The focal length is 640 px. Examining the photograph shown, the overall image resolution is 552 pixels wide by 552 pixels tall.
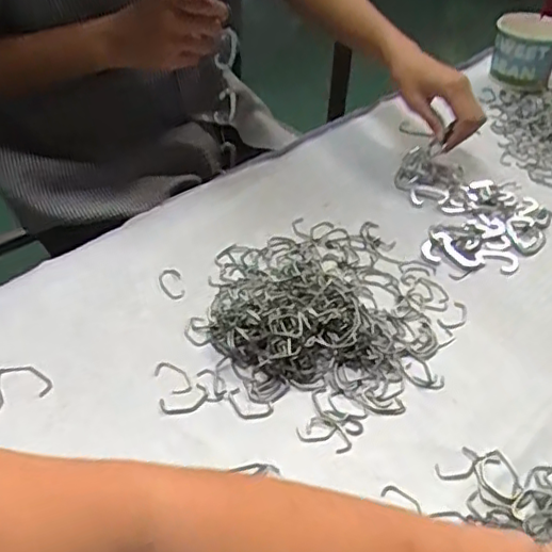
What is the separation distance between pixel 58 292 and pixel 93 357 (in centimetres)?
7.9

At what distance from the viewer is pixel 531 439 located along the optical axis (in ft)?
1.485

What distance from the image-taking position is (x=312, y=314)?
1.623 ft

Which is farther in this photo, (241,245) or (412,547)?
(241,245)

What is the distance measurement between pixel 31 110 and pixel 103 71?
0.154 meters

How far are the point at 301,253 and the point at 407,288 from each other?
3.90 inches

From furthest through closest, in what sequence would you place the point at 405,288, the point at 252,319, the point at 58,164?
the point at 58,164 → the point at 405,288 → the point at 252,319

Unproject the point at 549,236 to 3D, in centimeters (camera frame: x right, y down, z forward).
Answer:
(26.5, -3.9, 62.4)

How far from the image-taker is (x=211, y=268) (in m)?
0.561

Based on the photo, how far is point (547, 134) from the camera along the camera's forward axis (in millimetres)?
759

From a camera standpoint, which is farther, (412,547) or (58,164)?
(58,164)

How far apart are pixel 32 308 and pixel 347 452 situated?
0.273 m

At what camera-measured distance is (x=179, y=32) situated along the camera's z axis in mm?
552

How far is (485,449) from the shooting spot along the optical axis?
442 mm

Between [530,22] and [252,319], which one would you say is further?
[530,22]

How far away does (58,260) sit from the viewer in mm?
562

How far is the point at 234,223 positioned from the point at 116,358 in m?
0.184

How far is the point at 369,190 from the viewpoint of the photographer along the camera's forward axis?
0.660m

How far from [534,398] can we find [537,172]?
0.319 meters

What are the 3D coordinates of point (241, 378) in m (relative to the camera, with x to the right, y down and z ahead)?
(-0.026, 0.076, 0.471)

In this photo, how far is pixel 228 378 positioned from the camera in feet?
1.549

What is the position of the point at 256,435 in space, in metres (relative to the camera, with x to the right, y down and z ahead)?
(-0.014, 0.110, 0.443)

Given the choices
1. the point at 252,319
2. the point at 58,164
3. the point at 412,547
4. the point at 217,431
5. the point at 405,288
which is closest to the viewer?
the point at 412,547
